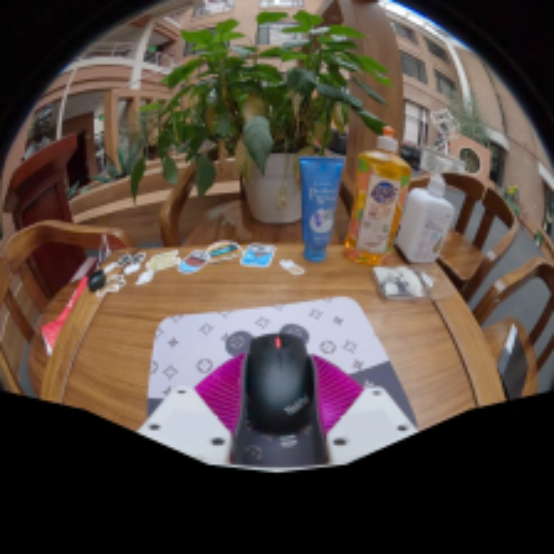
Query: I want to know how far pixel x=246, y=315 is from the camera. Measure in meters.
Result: ~0.252 meters
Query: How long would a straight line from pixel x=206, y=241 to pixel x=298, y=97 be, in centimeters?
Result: ~55.5 centimeters
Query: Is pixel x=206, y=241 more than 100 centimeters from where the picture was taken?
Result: no
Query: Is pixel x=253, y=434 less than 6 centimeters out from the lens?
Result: no
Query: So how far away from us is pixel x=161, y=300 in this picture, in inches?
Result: ~10.6 inches
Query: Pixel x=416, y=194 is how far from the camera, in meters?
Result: ~0.286 meters
